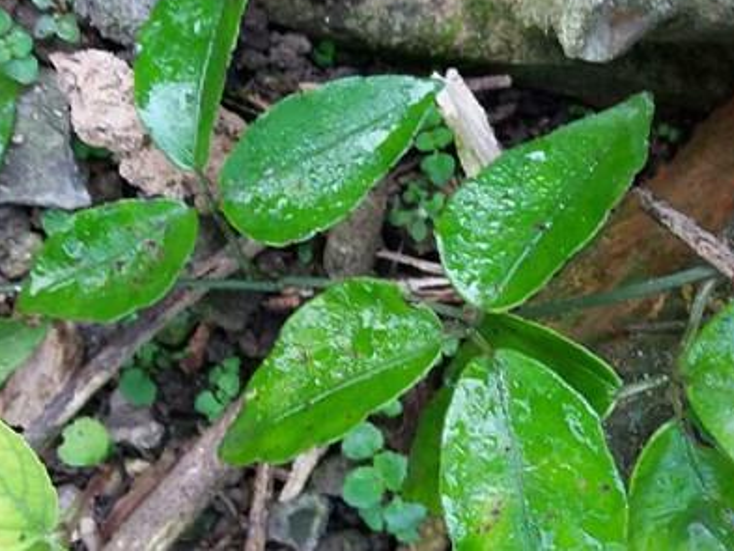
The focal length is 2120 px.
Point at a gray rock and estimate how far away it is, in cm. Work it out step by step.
Location: (40, 154)
Edges: (36, 206), (47, 70)
Span in the image = √((47 - 36)² + (206 - 70)²) = 136 px
Real span ≈ 2.9 cm
Depth = focal length × real span / span in the image = 2120 × 2.9 / 136 = 45.2 cm
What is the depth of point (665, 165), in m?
0.482
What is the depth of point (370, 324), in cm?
40.5
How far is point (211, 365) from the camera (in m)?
0.469
